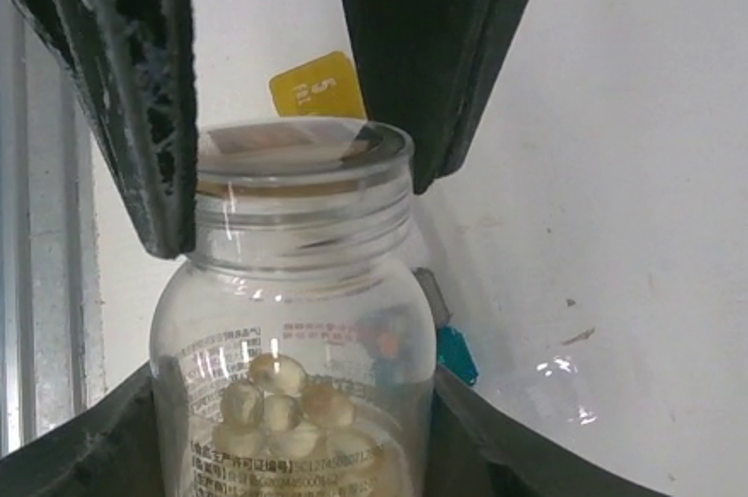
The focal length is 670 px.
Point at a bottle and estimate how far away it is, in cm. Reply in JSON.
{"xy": [292, 334], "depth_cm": 10.0}
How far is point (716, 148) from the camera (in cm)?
30.4
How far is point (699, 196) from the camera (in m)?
0.30
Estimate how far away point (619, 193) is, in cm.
30.9
